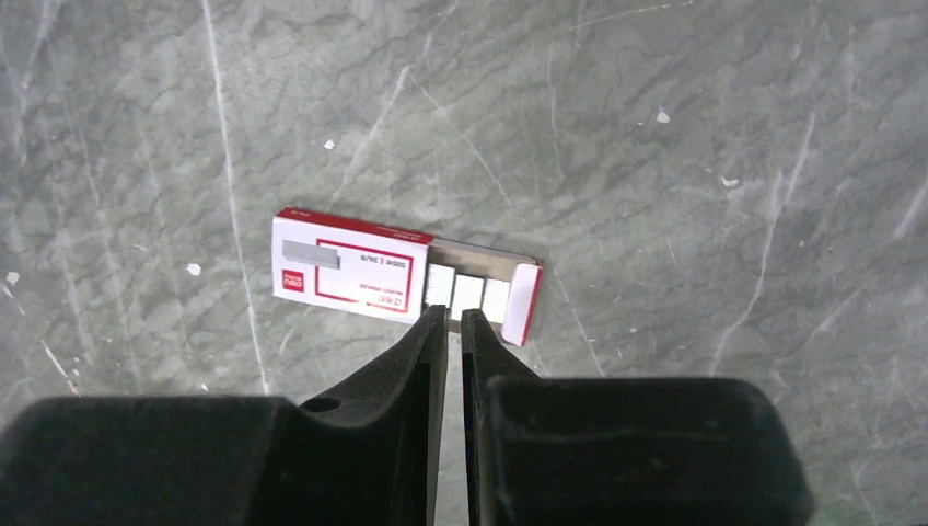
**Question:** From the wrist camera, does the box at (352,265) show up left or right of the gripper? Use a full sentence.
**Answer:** To center on the box at (352,265), the arm must translate left.

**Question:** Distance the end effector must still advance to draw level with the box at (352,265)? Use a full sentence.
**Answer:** In the gripper's forward direction, the gap from the tips to the box at (352,265) measures 1.8 inches.

